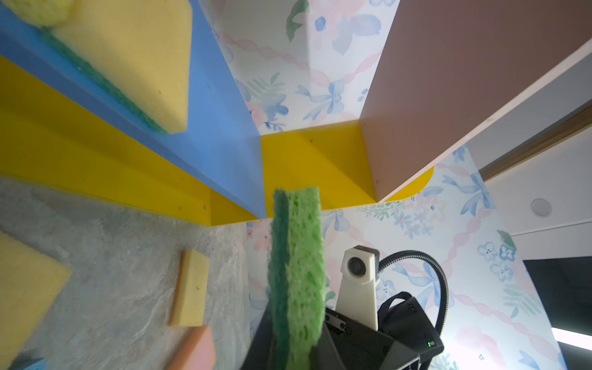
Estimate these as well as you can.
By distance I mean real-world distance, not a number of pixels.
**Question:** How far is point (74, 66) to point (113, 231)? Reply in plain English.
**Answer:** The distance from point (74, 66) to point (113, 231) is 22.5 cm.

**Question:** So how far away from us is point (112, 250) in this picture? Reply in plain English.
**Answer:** The depth at point (112, 250) is 25.2 cm.

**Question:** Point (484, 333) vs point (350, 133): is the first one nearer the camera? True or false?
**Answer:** False.

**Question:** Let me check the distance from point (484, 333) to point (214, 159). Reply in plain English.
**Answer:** The distance of point (484, 333) from point (214, 159) is about 93.3 cm.

